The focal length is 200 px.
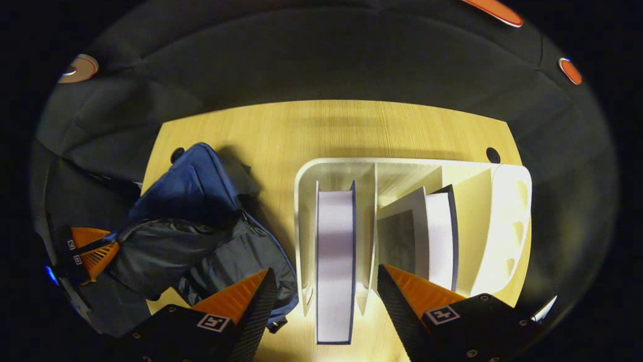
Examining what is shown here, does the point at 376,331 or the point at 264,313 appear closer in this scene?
the point at 264,313

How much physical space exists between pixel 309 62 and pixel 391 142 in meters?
0.257

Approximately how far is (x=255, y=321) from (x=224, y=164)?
0.300 metres

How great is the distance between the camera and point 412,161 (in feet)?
0.652

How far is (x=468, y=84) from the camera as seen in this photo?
26.0 centimetres

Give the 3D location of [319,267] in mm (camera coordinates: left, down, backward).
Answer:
(1, 73, -137)

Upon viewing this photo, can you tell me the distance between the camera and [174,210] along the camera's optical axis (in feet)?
0.971

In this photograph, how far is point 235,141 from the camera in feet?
1.433

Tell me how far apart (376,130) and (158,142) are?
63.2cm

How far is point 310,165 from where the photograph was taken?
200 millimetres

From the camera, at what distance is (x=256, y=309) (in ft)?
0.285

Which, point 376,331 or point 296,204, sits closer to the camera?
point 296,204

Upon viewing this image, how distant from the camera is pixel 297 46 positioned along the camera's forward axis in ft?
0.716

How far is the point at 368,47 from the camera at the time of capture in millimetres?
216

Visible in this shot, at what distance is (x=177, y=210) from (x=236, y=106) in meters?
0.322

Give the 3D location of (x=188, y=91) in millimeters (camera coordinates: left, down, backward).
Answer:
(273, -214, -306)

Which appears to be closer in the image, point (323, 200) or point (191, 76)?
point (323, 200)

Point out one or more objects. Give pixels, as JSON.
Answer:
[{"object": "bookshelf", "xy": [490, 234]}]
